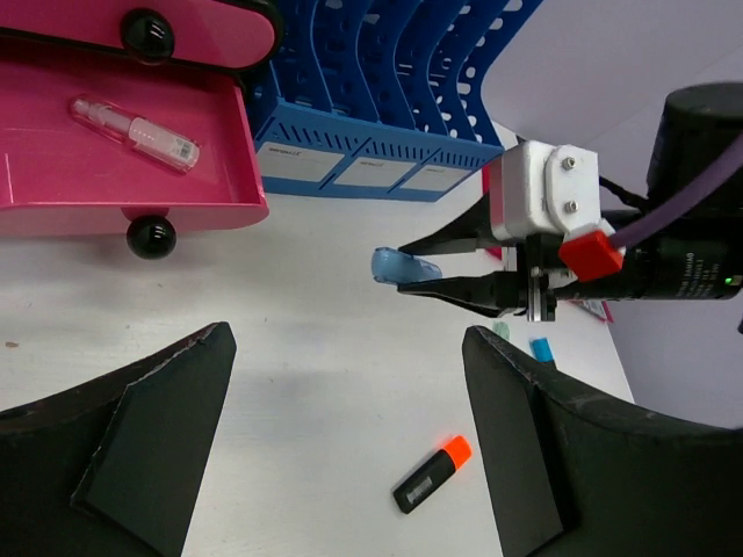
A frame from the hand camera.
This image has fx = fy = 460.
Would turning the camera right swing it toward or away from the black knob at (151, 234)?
away from
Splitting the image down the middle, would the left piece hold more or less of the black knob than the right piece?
more
